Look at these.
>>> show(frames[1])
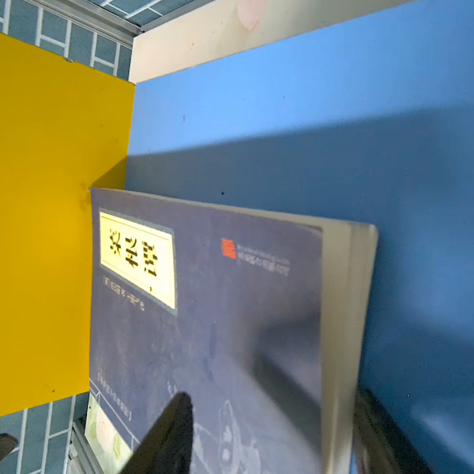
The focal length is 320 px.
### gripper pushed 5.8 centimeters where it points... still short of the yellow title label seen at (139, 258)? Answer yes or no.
yes

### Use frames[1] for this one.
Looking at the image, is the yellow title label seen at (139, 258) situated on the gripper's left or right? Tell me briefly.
Going by the photo, left.

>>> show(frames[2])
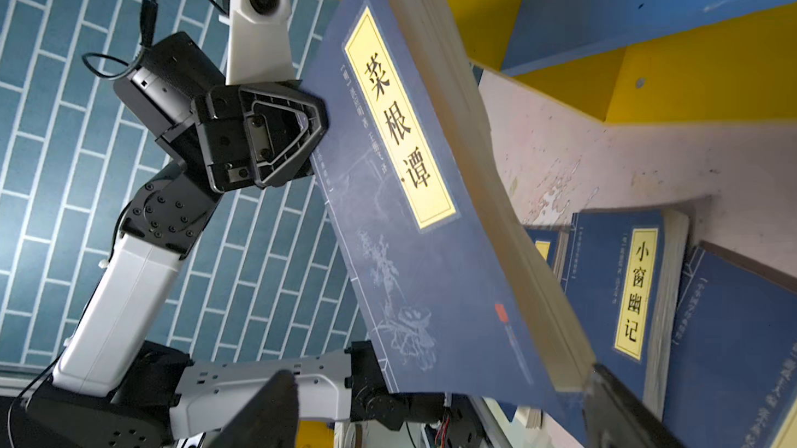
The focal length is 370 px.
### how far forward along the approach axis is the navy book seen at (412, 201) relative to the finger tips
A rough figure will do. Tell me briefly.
8 centimeters.

